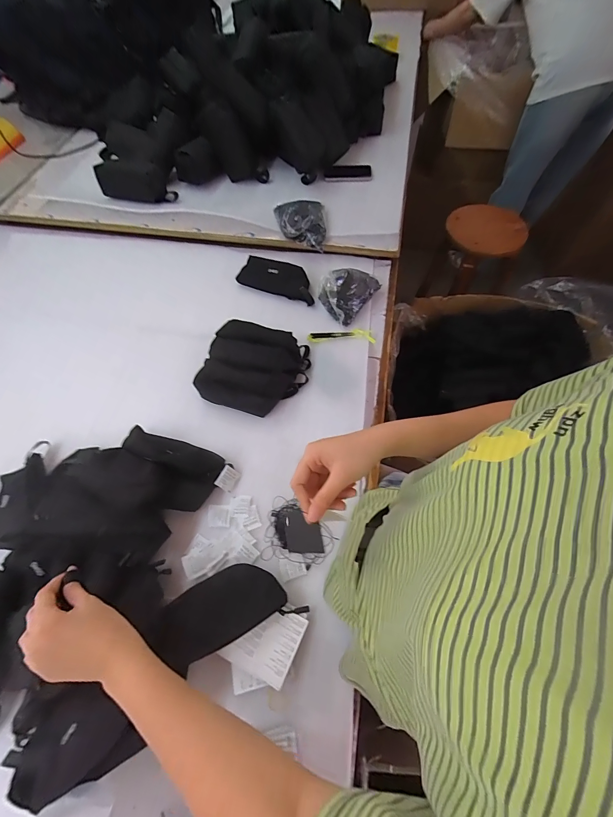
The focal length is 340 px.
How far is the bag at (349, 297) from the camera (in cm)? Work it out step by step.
Edge pixels: (369, 273), (332, 317)
Physical size ≈ 14.2 cm
Size in the image = √((369 - 332)² + (317 - 273)²) = 57 px
Distance = focal length × physical size / size in the image = 340 × 14.2 / 57 = 84.7 cm
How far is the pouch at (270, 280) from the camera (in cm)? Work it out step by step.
Edge pixels: (235, 277), (314, 301)
Physical size ≈ 21.5 cm
Size in the image = √((314 - 235)² + (301 - 277)²) = 83 px
Distance = focal length × physical size / size in the image = 340 × 21.5 / 83 = 88.1 cm
